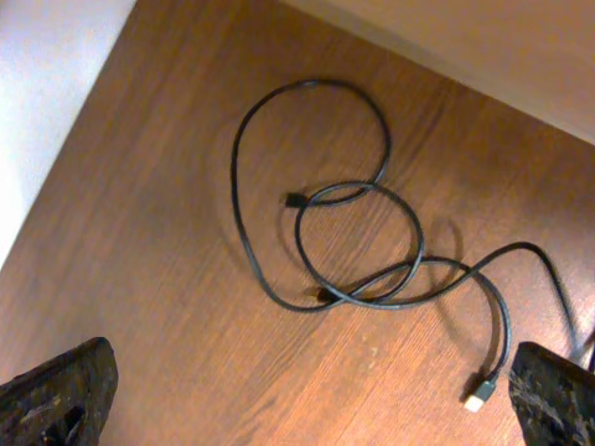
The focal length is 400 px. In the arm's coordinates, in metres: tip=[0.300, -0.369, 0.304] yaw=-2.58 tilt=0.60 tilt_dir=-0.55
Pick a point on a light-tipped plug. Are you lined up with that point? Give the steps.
Light-tipped plug: at (485, 389)
Going straight down, the gripper lands at: (410, 287)
Gap right in the image ~ 0.066 m
Gap up in the image ~ -0.091 m
Image right, in the arm's axes = (cos(yaw), sin(yaw)) = (cos(-2.58), sin(-2.58)) = (-0.846, -0.533)
Image up, in the arm's axes = (-sin(yaw), cos(yaw)) = (0.533, -0.846)
Move = gap right * image right + gap up * image up = 0.066 * (-0.846, -0.533) + (-0.091) * (0.533, -0.846) = (-0.104, 0.042) m
New position = tip + move = (0.300, -0.369) + (-0.104, 0.042) = (0.196, -0.327) m
Distance to move = sqrt((-0.104)**2 + 0.042**2) = 0.112 m
Lined up (within 0.02 m)? 0.112 >= 0.02, so no
